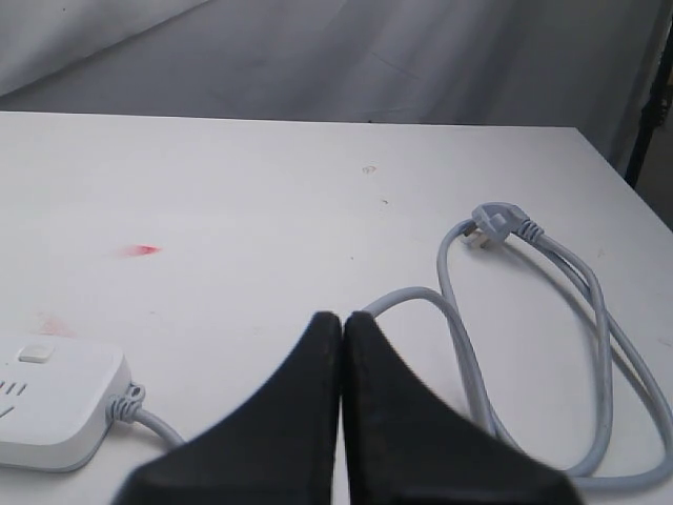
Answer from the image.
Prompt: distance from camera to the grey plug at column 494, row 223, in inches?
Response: ~17.0 inches

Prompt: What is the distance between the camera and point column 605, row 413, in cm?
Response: ~31.6 centimeters

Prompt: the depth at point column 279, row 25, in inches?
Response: ~34.5 inches

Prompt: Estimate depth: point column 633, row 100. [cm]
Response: ~94.6 centimeters

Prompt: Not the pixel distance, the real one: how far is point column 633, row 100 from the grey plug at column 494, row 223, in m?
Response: ~0.696 meters

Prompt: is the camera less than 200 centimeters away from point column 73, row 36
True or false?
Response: True

